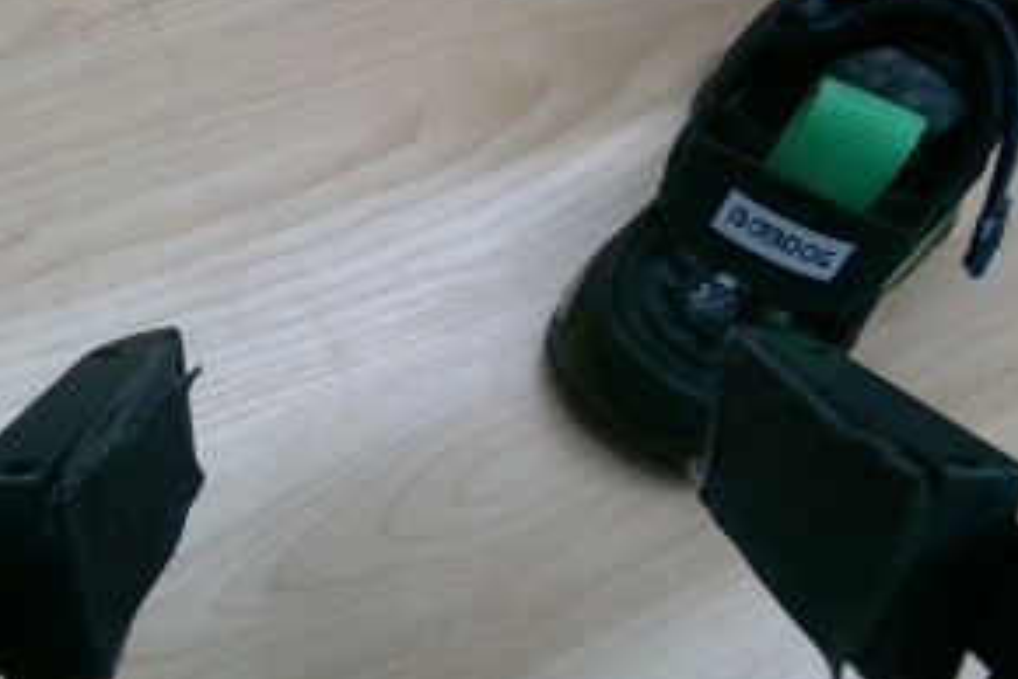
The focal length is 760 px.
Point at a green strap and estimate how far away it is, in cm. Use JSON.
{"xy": [851, 134], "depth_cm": 13.4}
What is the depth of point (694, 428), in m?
0.183
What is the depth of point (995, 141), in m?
0.172
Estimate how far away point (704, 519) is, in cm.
20.1
